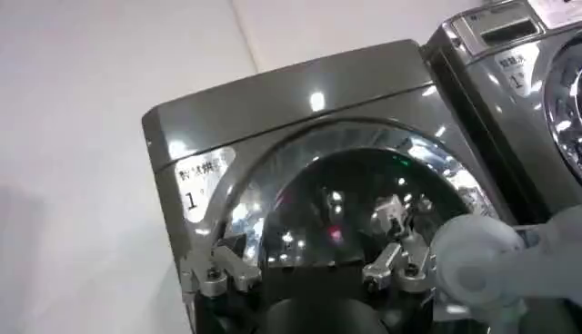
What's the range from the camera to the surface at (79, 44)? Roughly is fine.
about 60 inches

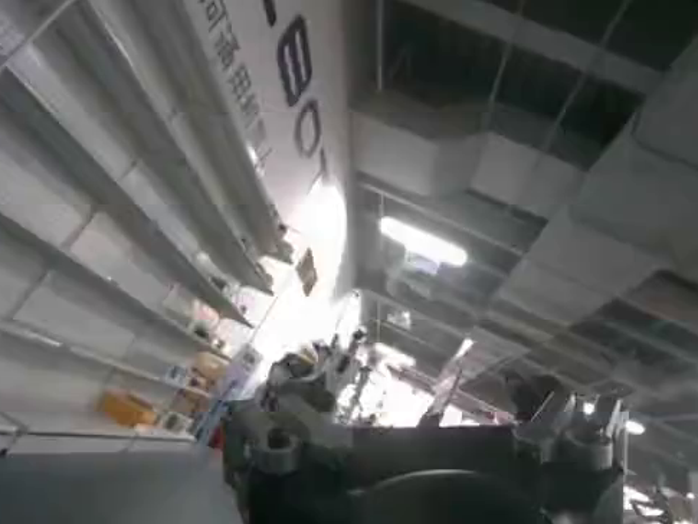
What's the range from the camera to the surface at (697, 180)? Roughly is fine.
about 126 inches

